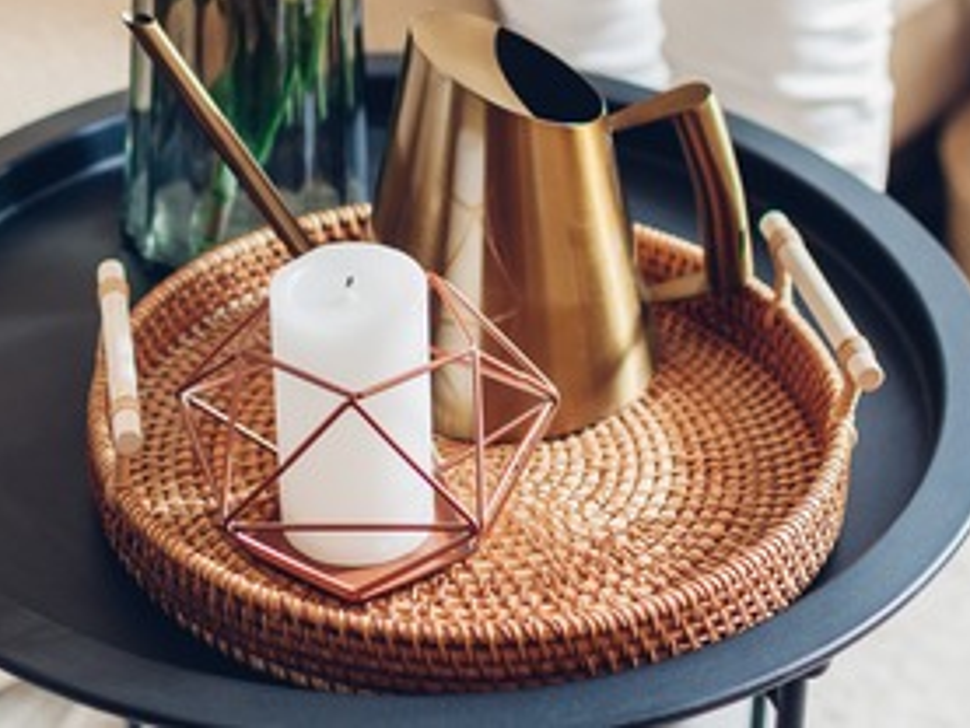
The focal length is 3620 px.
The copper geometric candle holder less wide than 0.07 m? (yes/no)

no

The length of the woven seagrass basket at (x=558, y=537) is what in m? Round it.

0.3 m

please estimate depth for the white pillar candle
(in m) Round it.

1.4 m

